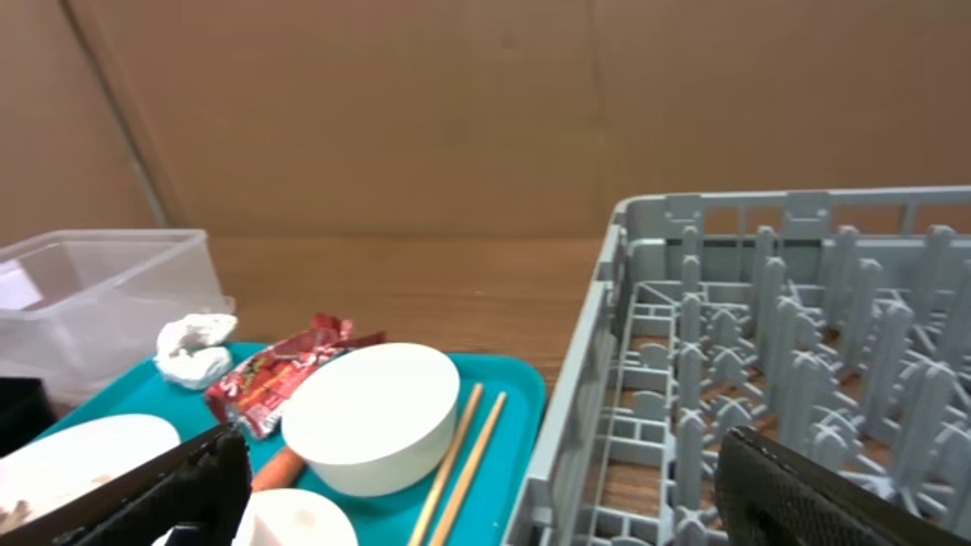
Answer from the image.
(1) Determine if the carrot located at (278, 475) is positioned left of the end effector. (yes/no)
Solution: yes
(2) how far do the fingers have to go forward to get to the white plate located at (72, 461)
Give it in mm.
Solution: 210 mm
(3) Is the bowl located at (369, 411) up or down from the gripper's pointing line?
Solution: down
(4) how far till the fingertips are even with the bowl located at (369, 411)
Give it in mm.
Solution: 194 mm
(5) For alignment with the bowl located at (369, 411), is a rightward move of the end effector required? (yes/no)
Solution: no
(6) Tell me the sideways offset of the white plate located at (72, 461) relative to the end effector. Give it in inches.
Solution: 12.6 in to the left
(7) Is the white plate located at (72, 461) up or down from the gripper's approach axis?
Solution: down
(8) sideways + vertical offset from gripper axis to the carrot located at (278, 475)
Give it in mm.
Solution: 134 mm to the left / 185 mm down
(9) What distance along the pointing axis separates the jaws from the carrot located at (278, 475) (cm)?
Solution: 16.4 cm
